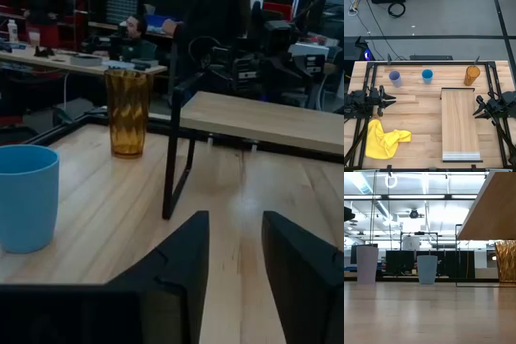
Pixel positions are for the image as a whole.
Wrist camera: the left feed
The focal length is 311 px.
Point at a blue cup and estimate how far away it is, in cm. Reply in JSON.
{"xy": [17, 195], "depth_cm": 29.8}
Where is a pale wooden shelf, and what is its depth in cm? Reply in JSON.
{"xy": [315, 129], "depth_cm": 41.8}
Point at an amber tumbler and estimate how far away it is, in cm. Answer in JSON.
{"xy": [126, 111], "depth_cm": 56.8}
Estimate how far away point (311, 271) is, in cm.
6.8
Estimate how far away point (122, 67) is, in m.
2.05
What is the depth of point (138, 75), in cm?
56.2
